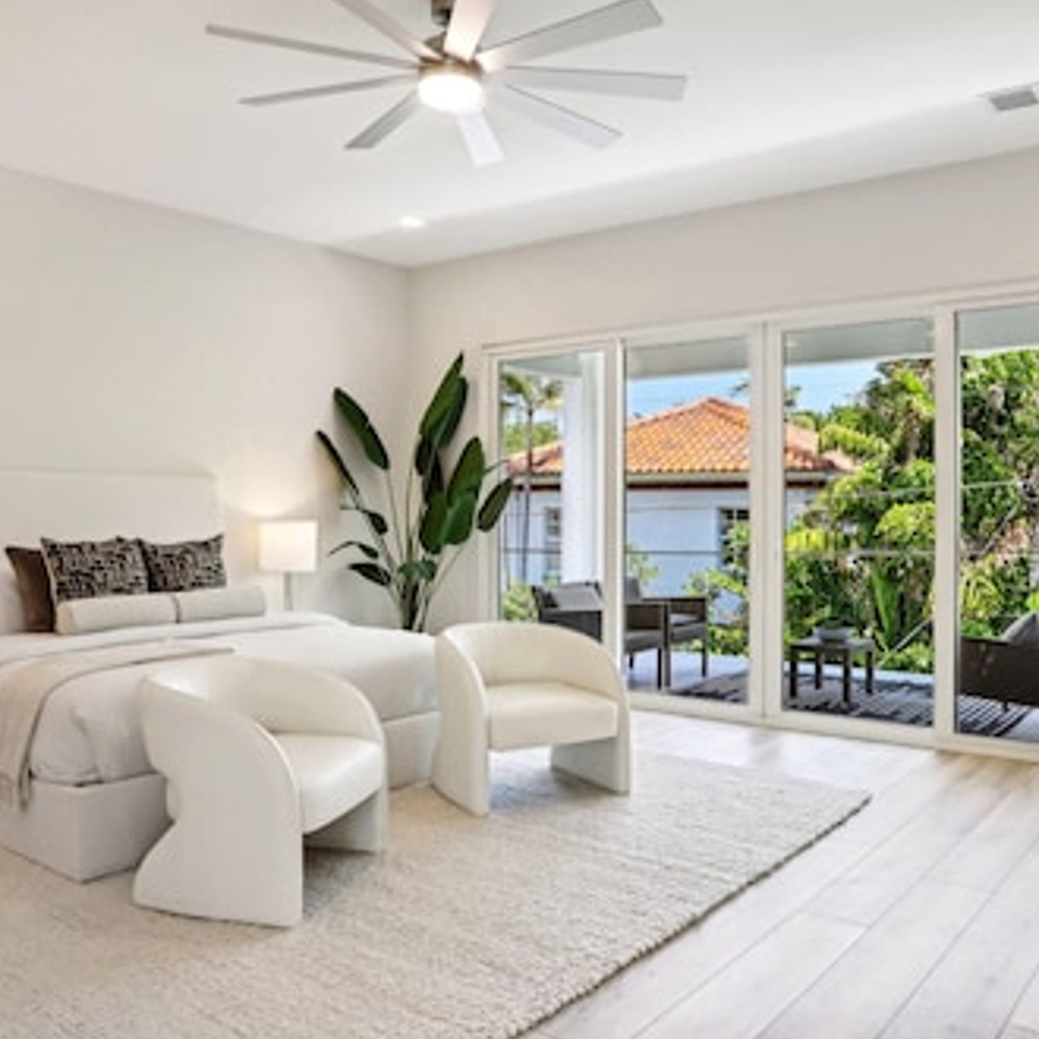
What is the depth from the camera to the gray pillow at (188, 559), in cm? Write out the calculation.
Edge pixels: (145, 568), (225, 560)
Actual span parallel to the image plane ≈ 38.1 cm
Apparent span = sqrt((225 - 145)^2 + (568 - 560)^2) = 80 px
Focal length ≈ 1020 px
Depth = focal length * actual span / apparent span = 1020 * 38.1 / 80 = 485.8 cm
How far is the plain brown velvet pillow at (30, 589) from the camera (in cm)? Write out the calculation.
Edge pixels: (22, 546), (44, 633)
Actual span parallel to the image plane ≈ 38.5 cm
Apparent span = sqrt((44 - 22)^2 + (633 - 546)^2) = 90 px
Depth = focal length * actual span / apparent span = 1020 * 38.5 / 90 = 436.3 cm
